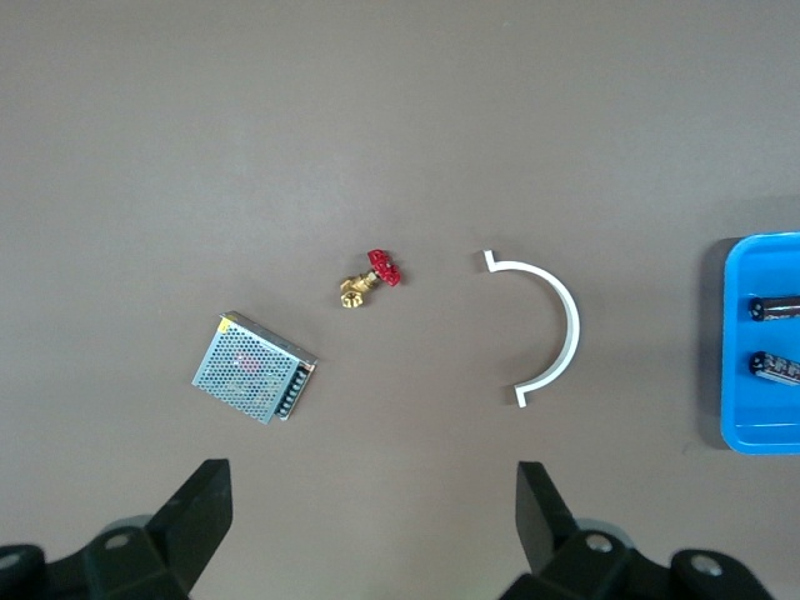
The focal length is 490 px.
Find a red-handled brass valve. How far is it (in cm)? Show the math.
Position in the image: (356, 286)
Opposite edges: (341, 292), (392, 263)
Size in the image = sqrt((392 - 341)**2 + (292 - 263)**2) = 59 px
Physical size ~ 7.3 cm
Depth = focal length * physical size / size in the image = 490 * 7.3 / 59 = 60.6 cm
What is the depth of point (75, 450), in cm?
67.6
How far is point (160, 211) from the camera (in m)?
0.622
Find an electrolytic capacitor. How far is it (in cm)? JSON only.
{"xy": [779, 369], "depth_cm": 56.7}
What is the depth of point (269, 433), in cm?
65.3
